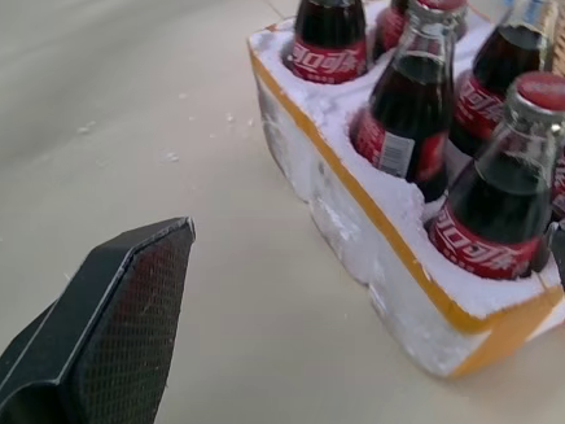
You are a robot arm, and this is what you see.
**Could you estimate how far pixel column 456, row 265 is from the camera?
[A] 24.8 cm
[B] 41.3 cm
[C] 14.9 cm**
A

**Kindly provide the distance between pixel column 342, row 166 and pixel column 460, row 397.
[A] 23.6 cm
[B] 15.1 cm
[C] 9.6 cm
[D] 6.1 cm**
B

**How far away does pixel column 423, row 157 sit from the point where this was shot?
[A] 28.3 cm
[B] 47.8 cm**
A

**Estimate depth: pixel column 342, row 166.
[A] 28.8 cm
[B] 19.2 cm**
A

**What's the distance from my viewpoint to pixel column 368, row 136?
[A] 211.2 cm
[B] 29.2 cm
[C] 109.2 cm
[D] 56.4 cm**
B

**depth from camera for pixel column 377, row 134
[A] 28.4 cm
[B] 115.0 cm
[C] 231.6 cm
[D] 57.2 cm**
A

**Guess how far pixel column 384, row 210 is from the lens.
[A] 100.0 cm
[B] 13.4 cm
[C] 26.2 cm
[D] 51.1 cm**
C

